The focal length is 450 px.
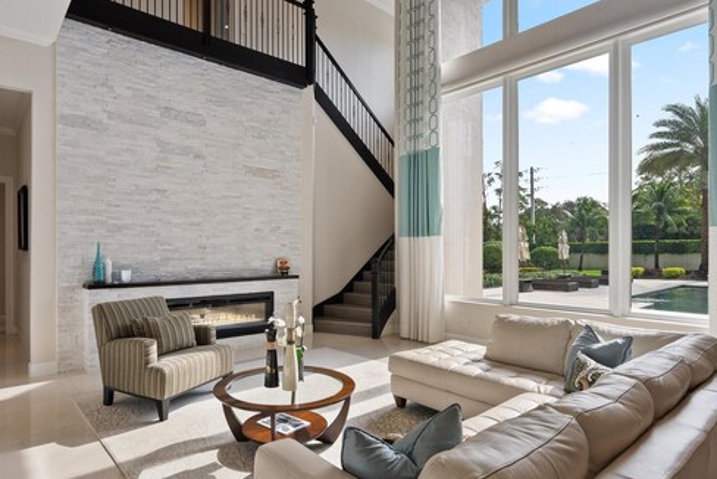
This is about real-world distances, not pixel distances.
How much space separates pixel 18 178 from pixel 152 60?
2925 mm

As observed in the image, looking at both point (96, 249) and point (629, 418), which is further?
point (96, 249)

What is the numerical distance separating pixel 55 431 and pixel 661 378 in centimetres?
361

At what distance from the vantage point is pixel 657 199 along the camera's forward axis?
4.70 metres

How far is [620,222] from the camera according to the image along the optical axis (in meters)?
4.88

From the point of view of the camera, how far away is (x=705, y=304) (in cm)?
440

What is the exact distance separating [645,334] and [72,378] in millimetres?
4884

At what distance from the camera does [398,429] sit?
316cm

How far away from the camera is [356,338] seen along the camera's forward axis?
20.6 feet

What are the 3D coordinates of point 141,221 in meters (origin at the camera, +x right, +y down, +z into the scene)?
(-2.45, -0.20, 4.94)

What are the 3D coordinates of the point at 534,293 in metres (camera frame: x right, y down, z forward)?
(2.12, 0.66, 5.65)

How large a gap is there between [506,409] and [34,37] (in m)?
5.28

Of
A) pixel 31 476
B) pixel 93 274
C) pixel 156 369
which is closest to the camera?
pixel 31 476

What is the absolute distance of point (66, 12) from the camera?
4.25 m

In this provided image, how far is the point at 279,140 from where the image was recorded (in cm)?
626

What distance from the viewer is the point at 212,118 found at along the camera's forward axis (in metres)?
5.60

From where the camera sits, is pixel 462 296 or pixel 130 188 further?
pixel 462 296

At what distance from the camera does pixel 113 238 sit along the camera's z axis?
4729mm

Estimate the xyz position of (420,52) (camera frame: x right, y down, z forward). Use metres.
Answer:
(0.81, -2.50, 6.20)

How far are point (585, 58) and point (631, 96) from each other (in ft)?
2.32

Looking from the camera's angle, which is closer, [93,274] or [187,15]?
[93,274]

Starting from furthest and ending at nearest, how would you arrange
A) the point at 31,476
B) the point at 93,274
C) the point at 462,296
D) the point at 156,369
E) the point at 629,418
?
the point at 462,296, the point at 93,274, the point at 156,369, the point at 31,476, the point at 629,418

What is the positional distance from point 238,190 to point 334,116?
234 centimetres
